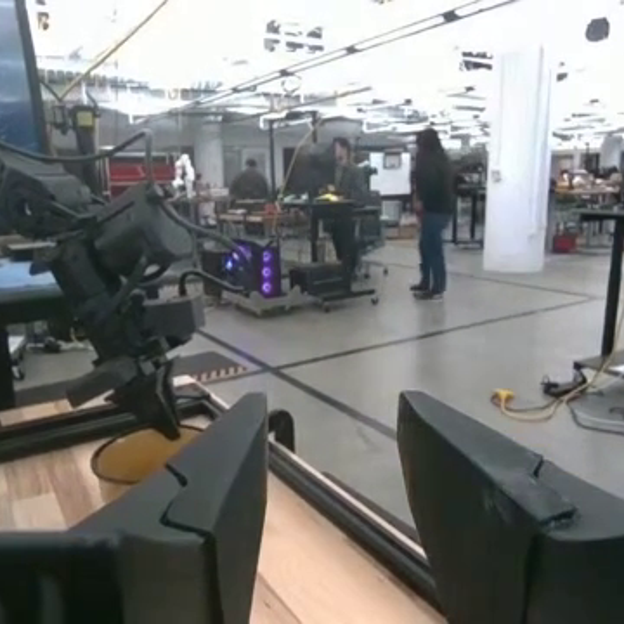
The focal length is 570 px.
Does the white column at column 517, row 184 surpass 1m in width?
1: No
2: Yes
1
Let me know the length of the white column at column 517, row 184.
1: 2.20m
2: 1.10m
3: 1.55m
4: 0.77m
1
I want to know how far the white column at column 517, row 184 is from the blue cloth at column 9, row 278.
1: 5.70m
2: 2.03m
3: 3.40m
1
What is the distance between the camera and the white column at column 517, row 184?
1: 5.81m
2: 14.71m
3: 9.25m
1
